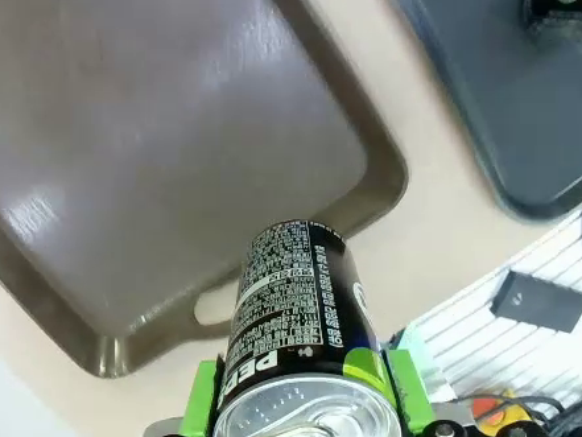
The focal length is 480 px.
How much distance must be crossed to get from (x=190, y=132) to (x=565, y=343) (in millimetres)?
600

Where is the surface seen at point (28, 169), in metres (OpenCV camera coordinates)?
(-0.186, -0.036, 0.304)

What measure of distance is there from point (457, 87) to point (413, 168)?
65mm

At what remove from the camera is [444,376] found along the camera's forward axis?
595 mm

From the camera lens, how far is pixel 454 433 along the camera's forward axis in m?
0.100

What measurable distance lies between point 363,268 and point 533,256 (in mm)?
311

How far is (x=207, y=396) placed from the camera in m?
0.127

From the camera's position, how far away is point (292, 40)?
28.8 centimetres

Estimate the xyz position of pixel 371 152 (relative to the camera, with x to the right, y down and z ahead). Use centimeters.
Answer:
(5.4, -4.5, 31.7)

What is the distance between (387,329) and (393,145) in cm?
16.1

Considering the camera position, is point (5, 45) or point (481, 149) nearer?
point (5, 45)

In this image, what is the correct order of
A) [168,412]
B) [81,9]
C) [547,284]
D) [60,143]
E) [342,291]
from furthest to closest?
[547,284]
[168,412]
[60,143]
[81,9]
[342,291]

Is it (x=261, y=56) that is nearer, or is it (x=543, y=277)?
(x=261, y=56)

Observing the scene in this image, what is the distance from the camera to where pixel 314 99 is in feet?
0.998

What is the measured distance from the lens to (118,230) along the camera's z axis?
0.328m

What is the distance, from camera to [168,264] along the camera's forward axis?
1.122 ft

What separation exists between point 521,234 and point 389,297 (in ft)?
0.396

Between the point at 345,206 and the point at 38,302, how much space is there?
0.243 meters

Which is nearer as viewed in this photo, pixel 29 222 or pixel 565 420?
pixel 29 222

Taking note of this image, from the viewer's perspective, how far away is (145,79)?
290 millimetres

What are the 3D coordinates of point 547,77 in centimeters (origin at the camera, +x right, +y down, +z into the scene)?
(18.9, -10.6, 30.9)

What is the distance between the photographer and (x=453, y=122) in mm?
320

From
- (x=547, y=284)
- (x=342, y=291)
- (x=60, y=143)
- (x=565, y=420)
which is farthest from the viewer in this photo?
(x=565, y=420)
